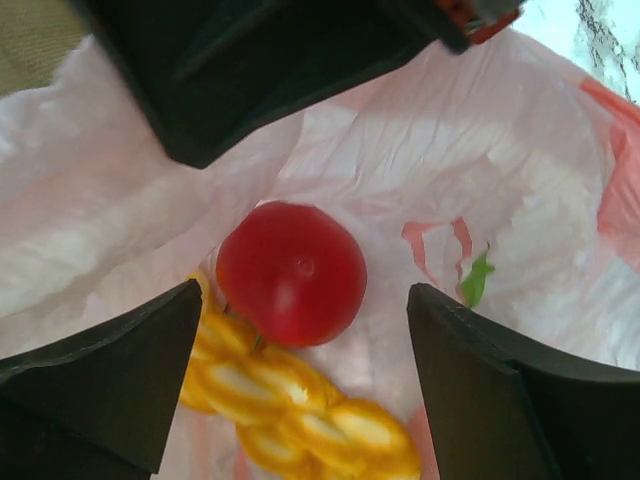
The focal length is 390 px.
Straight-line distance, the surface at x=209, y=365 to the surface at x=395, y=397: 114 millimeters.
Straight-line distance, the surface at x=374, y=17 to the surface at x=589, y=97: 255 millimeters.
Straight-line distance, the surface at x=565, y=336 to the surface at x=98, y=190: 255 millimeters.
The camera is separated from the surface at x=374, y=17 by 71 millimeters.
